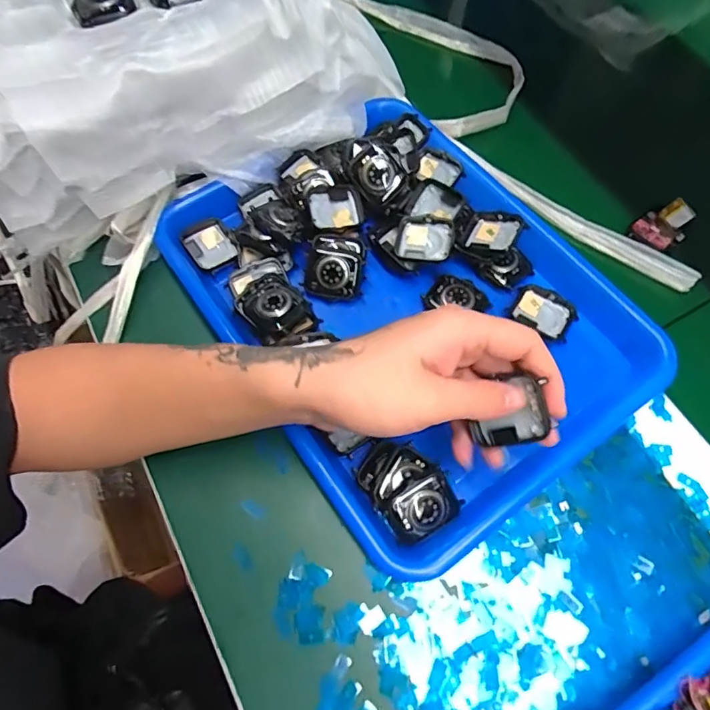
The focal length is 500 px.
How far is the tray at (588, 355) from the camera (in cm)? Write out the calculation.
Edge pixels: (203, 185), (488, 532)
Physical span ≈ 33.2 cm
Span in the image = √((488 - 203)² + (532 - 185)²) = 449 px
Distance from the camera = focal length · physical span / span in the image = 500 · 33.2 / 449 = 37.0 cm
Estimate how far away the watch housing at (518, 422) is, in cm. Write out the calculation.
Edge pixels: (467, 422), (551, 422)
Physical span ≈ 4.5 cm
Span in the image = 551 - 467 = 84 px
Distance from the camera = focal length · physical span / span in the image = 500 · 4.5 / 84 = 26.8 cm
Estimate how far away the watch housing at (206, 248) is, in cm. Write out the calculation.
Edge pixels: (197, 225), (221, 266)
Physical span ≈ 3.9 cm
Span in the image = √((221 - 197)² + (266 - 225)²) = 48 px
Distance from the camera = focal length · physical span / span in the image = 500 · 3.9 / 48 = 40.6 cm
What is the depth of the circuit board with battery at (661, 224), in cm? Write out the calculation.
Edge pixels: (633, 239), (688, 205)
Physical span ≈ 5.3 cm
Span in the image = √((688 - 633)² + (239 - 205)²) = 65 px
Distance from the camera = focal length · physical span / span in the image = 500 · 5.3 / 65 = 40.8 cm
